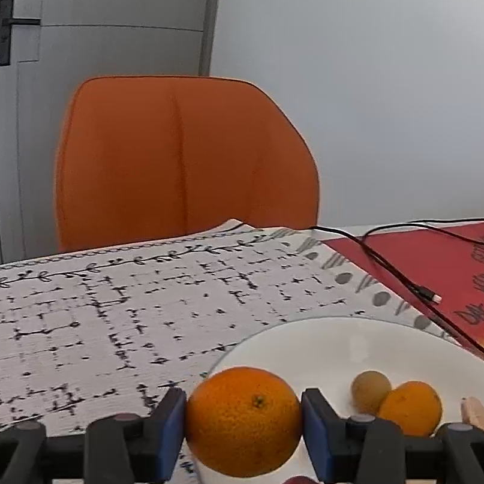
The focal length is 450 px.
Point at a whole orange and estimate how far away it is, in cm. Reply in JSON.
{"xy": [242, 421], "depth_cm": 12.6}
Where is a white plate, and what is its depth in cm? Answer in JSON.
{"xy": [322, 353], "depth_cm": 27.8}
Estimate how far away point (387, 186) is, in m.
1.002
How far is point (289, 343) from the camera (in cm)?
27.1
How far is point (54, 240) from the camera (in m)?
1.548
